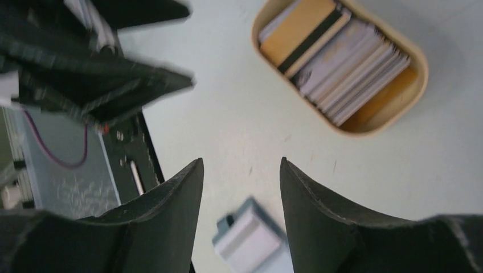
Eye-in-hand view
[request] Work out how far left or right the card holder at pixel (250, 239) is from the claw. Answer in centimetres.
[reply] right by 1 cm
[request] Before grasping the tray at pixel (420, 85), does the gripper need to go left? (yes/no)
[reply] no
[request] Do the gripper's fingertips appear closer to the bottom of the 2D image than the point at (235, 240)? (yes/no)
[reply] no
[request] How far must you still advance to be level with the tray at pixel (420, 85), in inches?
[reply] 4 in
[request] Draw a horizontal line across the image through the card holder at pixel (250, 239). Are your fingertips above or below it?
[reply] above
